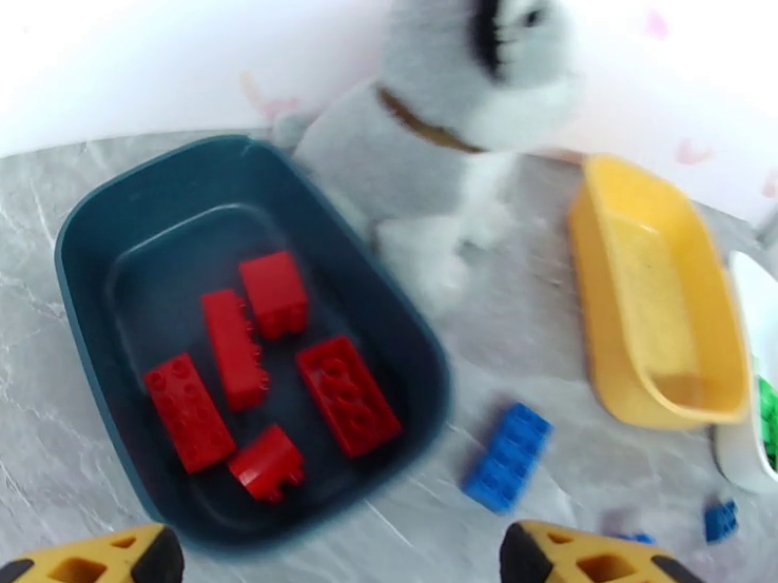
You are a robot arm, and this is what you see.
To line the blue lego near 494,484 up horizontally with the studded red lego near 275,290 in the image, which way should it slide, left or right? left
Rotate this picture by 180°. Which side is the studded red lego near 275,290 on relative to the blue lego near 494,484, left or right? right
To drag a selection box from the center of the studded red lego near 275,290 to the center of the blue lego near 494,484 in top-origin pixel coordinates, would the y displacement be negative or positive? positive
